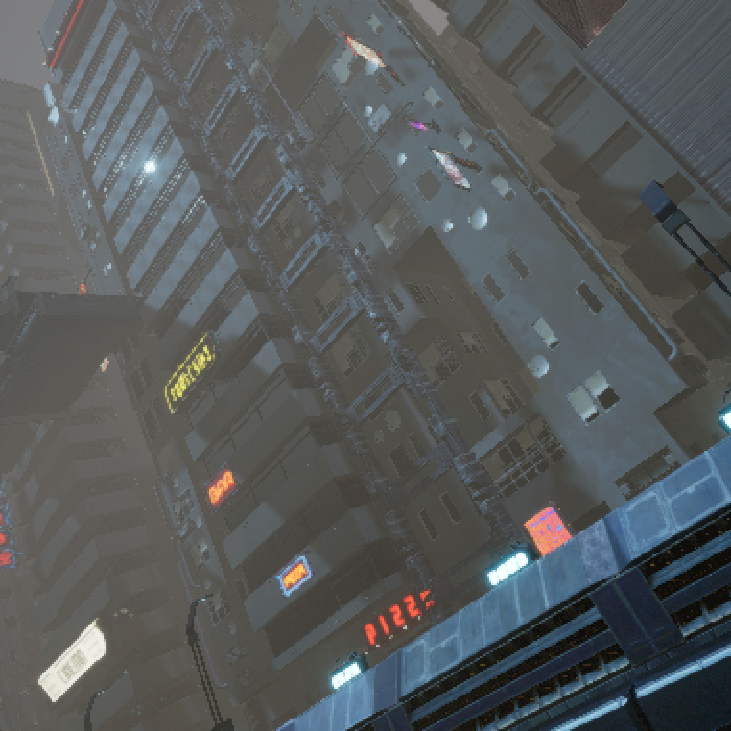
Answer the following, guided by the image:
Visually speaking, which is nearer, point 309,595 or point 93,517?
point 309,595

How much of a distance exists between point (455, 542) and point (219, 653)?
16562 mm

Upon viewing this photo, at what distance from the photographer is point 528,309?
2404 centimetres

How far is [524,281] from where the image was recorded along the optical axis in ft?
79.0

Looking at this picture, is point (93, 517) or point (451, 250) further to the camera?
point (93, 517)

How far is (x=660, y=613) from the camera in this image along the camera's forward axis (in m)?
9.53

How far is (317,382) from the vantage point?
1233 inches

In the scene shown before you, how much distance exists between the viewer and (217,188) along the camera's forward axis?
1390 inches

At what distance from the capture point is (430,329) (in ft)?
96.2

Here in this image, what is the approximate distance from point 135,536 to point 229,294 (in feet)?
79.9

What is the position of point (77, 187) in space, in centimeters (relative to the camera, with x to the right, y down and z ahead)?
(-2211, -1412, 4854)

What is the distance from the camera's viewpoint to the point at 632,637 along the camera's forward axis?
9.86 meters

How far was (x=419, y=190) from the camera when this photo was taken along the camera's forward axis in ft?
90.8

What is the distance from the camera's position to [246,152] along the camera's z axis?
3379 centimetres

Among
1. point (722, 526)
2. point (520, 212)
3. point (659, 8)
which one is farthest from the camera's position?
point (520, 212)

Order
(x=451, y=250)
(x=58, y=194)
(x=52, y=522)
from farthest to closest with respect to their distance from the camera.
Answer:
(x=58, y=194), (x=52, y=522), (x=451, y=250)

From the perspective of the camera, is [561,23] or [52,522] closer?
[561,23]

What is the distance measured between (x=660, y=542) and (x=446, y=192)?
787 inches

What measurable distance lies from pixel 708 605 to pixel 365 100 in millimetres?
27059

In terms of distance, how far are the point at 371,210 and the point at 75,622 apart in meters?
38.1

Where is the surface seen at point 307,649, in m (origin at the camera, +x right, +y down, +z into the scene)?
(-2.29, 12.04, 29.12)

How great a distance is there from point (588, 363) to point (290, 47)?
2468 centimetres

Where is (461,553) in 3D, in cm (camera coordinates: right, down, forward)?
(417, 769, 2689)
